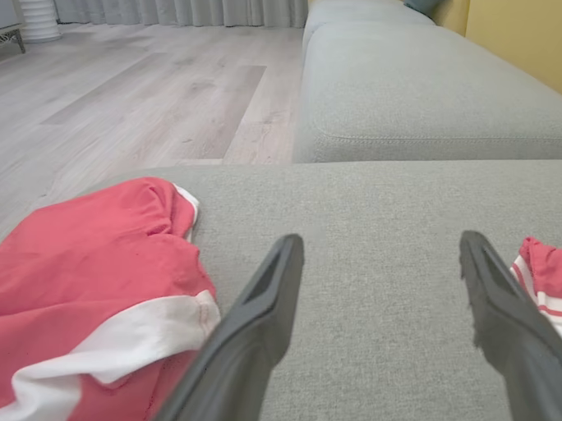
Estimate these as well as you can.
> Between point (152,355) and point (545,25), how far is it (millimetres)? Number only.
1101
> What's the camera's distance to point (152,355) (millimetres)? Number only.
192
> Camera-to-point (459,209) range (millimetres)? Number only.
336
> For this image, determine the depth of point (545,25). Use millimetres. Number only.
863
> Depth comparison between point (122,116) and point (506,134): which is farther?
point (122,116)
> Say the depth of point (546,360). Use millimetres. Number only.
60
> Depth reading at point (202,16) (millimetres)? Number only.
3605
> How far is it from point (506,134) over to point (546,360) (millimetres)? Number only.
633
